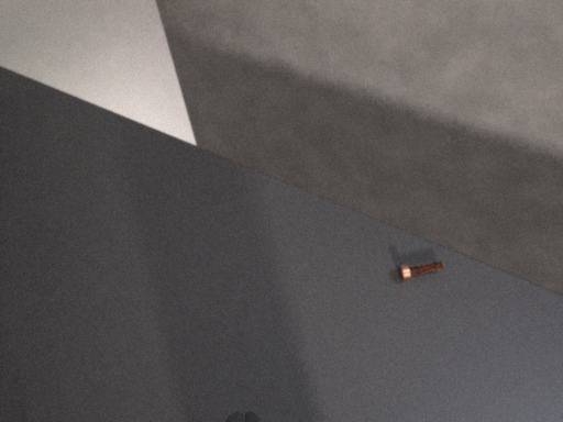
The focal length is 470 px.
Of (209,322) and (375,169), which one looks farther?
(375,169)

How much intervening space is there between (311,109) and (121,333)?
543 mm

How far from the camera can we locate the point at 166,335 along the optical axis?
265mm

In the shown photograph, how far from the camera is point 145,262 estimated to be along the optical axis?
11.58 inches

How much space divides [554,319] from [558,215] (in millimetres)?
453

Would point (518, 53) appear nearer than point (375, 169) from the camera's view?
Yes

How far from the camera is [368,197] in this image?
0.829 m

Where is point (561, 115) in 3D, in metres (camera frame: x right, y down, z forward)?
(0.320, -0.109, 0.538)

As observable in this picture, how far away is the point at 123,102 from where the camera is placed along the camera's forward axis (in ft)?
5.061

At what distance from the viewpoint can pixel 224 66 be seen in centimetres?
77.0

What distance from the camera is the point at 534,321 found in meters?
0.258

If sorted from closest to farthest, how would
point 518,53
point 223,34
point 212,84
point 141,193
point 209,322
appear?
point 209,322 < point 141,193 < point 518,53 < point 223,34 < point 212,84

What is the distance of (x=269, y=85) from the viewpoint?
29.46 inches

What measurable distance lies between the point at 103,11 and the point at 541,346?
6.668 feet

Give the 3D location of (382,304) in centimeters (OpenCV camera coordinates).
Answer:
(5.7, 5.4, 26.9)

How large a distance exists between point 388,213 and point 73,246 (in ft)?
2.040

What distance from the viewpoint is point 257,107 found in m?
0.803
